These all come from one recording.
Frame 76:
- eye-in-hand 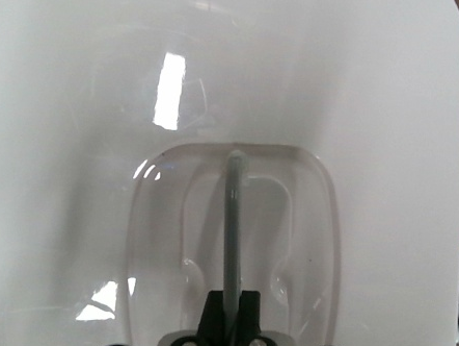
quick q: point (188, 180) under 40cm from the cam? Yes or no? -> Yes.
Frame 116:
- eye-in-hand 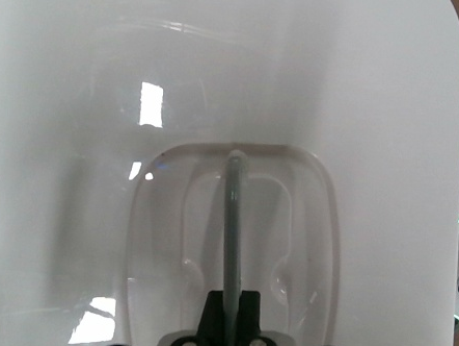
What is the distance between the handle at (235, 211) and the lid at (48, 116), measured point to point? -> Approximately 9.2cm.
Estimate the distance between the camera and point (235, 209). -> Approximately 17.1cm.
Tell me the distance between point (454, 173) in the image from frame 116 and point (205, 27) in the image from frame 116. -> Approximately 13.9cm.
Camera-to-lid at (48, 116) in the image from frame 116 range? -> Approximately 18.1cm.
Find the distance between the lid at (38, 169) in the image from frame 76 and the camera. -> Approximately 17.9cm.
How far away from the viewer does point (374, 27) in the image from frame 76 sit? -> Approximately 18.4cm.
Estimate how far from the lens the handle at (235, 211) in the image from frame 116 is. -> Approximately 17.1cm.
